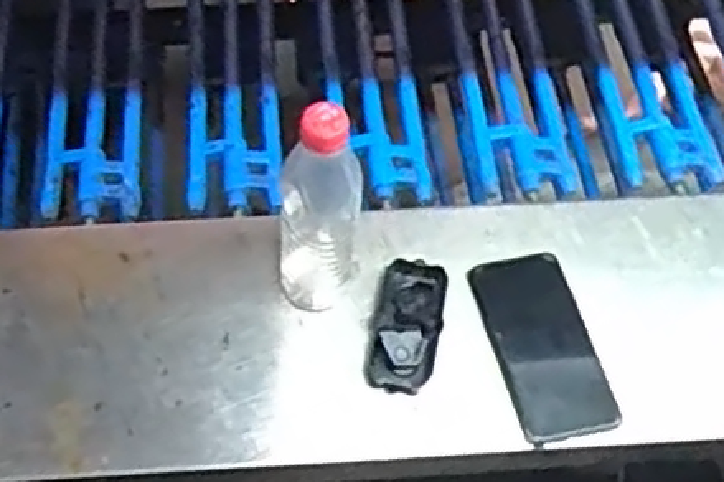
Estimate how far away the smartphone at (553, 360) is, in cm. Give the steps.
Edges: (510, 259), (576, 437)
True size across the view: about 15.9 cm
Apparent size = sqrt((576 - 510)^2 + (437 - 259)^2) = 190 px
Focal length: about 950 px
Depth = focal length * true size / apparent size = 950 * 15.9 / 190 = 79.5 cm
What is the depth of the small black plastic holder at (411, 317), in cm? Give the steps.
Edges: (420, 259), (391, 390)
True size across the view: about 11.1 cm
Apparent size = sqrt((420 - 391)^2 + (390 - 259)^2) = 134 px
Depth = focal length * true size / apparent size = 950 * 11.1 / 134 = 78.7 cm
